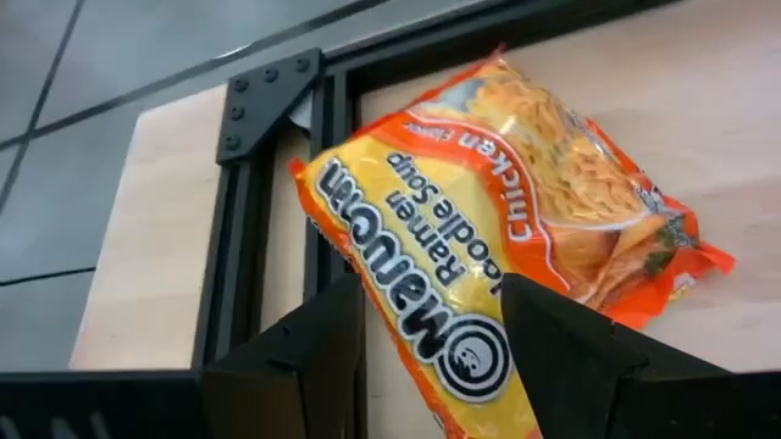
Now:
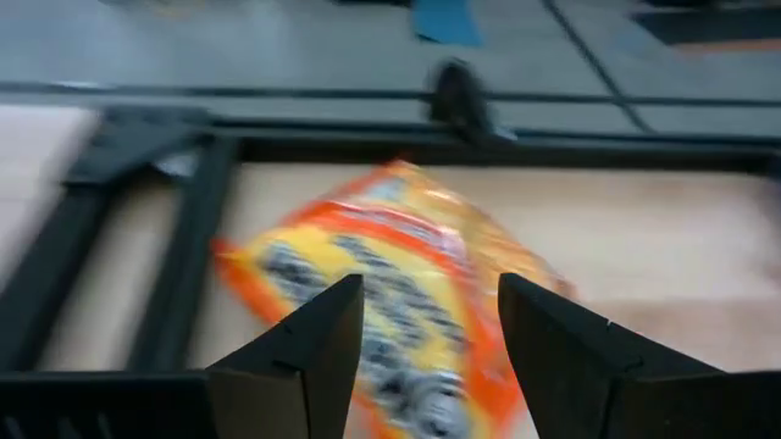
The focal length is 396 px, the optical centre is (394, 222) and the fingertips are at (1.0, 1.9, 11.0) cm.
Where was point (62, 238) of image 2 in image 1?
[237, 211]
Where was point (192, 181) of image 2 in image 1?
[311, 130]
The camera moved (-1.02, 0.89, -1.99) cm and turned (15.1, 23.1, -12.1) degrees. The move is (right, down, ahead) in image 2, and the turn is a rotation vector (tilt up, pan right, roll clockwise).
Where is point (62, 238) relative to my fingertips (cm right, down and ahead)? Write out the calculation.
In image 1: (237, 211)
Lens distortion: small
Without the rotation = (237, 211) rotated by (-15.1, -23.1, 12.1) degrees = (-8, 266)
Disparity in x = -8 - 62 = -70 px
Pixels from centre = -8 - 394 = -402 px
Depth = (focal length * move right - pixels from centre * move ahead) / disparity = (396 * (-1.02) - (-402) * (-1.99)) / (-70) = (-403.92 - 799.98) / (-70) = -1203.9 / (-70) = 17.2 cm
Right of the camera ~ -14.6 cm
Down from the camera ~ 0.7 cm
Offset = (right, down, depth) - fingertips = (-14.6, 0.7, 17.2) - (1.0, 1.9, 11.0) = (-15.6, -1.2, 6.2) cm
Would closing now pinch that exact spot? no
